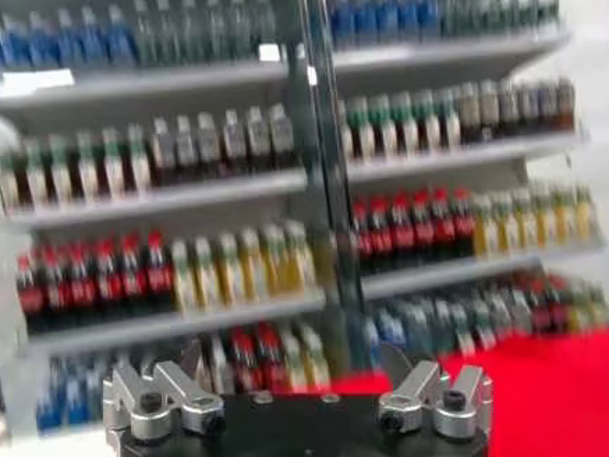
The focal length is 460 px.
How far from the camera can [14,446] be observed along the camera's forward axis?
1.226 ft

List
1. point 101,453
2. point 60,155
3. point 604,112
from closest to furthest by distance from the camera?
point 101,453 → point 60,155 → point 604,112

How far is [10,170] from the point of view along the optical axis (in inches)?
38.78

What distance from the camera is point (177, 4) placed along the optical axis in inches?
51.18

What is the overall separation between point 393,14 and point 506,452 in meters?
1.20

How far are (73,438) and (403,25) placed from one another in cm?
127.5

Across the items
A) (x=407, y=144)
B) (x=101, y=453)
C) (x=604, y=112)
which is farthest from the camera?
(x=604, y=112)

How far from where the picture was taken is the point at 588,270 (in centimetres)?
184.5

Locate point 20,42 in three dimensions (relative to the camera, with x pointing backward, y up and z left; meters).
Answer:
(-1.052, 0.450, 0.686)

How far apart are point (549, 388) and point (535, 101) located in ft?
3.70

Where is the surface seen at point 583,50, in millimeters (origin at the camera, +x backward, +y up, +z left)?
(-2057, 742, -1161)

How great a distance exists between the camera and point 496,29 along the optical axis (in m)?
1.37

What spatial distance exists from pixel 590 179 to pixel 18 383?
2310mm

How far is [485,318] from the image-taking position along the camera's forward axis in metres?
1.08

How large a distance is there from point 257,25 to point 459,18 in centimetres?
57.2

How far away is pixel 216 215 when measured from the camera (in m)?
1.25

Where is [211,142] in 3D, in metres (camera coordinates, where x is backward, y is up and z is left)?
(-1.140, 0.214, 0.235)

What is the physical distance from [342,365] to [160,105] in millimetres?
858

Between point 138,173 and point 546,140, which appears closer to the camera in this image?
point 138,173

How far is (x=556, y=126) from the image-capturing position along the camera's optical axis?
4.479ft

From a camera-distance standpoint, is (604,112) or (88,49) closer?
(88,49)

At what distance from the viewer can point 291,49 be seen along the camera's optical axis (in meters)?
1.31

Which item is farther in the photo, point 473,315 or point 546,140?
point 546,140
